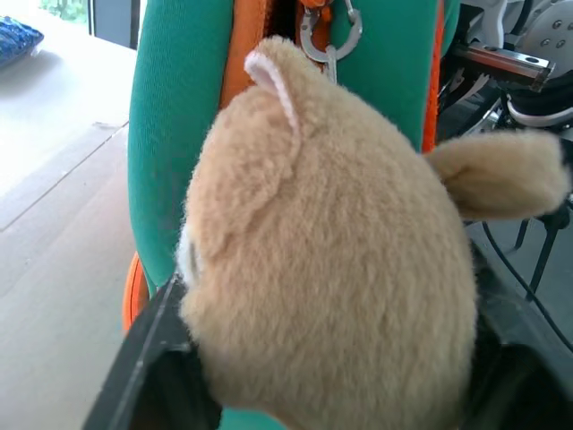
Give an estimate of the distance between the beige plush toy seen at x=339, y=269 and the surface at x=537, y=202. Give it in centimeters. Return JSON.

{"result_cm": 4.0}

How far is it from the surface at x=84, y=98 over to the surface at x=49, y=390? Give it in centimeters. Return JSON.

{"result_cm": 36.6}

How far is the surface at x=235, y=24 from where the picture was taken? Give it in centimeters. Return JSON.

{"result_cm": 9.1}

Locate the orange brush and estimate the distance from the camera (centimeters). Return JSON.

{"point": null, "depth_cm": null}

